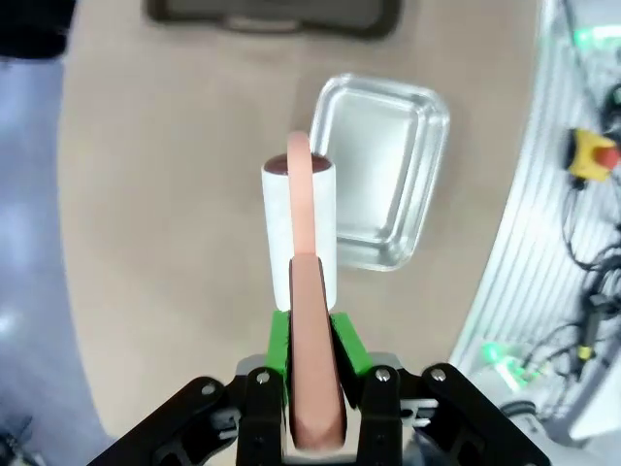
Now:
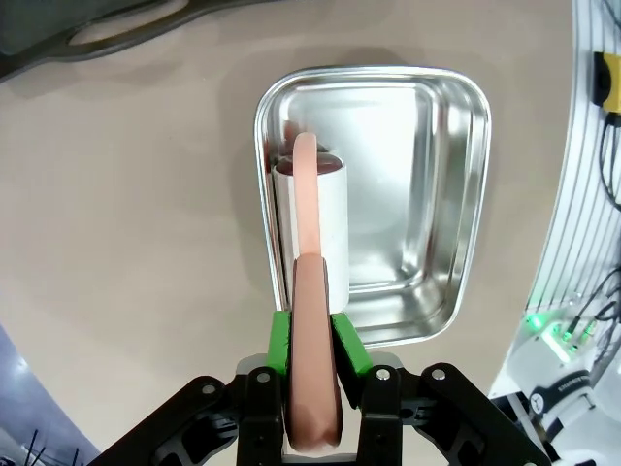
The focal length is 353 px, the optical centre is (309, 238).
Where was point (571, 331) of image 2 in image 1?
[523, 367]
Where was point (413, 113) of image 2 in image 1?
[406, 130]
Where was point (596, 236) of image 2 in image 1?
[554, 286]
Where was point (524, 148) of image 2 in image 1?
[477, 169]
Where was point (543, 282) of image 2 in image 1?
[502, 317]
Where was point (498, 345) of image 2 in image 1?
[448, 329]
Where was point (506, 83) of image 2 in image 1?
[469, 124]
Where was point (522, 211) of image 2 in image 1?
[473, 214]
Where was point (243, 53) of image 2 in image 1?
[317, 73]
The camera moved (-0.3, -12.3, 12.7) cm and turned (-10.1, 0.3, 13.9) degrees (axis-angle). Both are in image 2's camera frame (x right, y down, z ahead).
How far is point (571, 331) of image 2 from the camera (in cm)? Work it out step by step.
In image 1: (523, 367)
Lens distortion: too large to triangulate
Estimated depth ~ 50.0 cm
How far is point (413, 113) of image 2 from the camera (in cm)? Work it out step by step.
In image 1: (406, 130)
Lens distortion: too large to triangulate
Estimated depth ~ 22.0 cm
